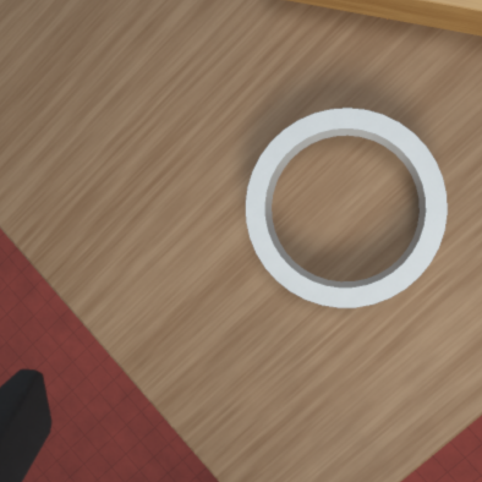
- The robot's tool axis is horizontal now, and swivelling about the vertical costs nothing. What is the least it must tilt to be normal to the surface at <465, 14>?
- About 1°
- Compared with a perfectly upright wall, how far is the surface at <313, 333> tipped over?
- About 90°
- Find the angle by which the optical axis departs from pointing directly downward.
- About 12°
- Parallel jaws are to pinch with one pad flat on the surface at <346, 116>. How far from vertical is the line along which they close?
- About 0°
